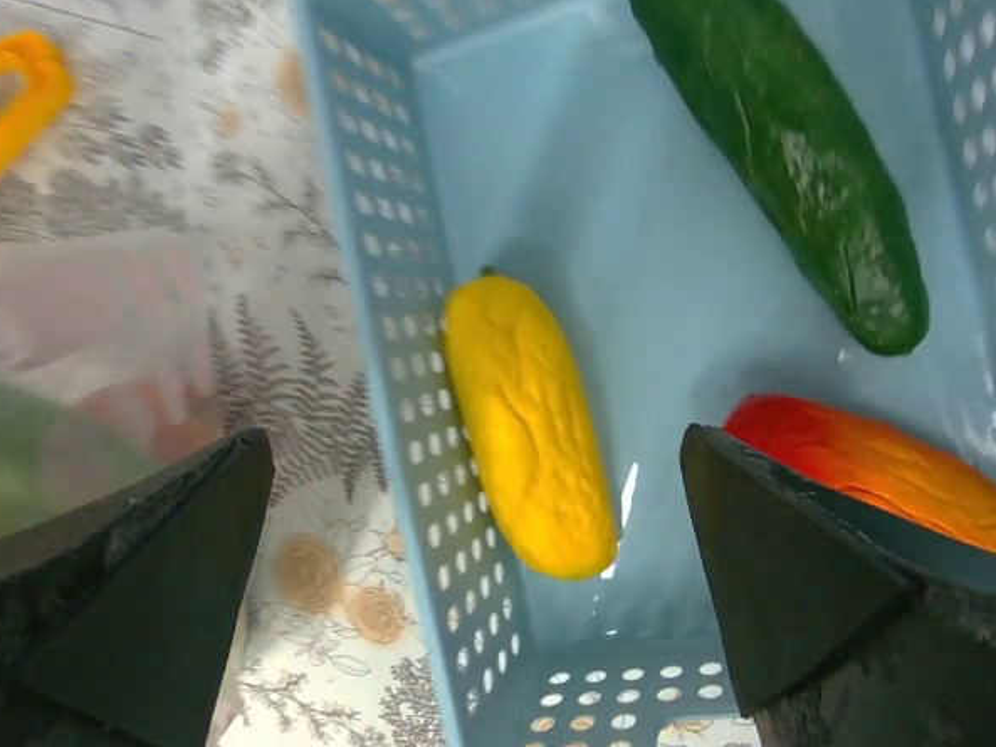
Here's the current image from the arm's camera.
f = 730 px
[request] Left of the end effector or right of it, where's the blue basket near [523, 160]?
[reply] Right
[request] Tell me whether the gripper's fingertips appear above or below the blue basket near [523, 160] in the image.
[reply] Below
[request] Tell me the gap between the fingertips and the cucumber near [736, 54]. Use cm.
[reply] 17.0 centimetres
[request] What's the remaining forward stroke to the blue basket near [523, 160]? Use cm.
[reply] 17.8 centimetres
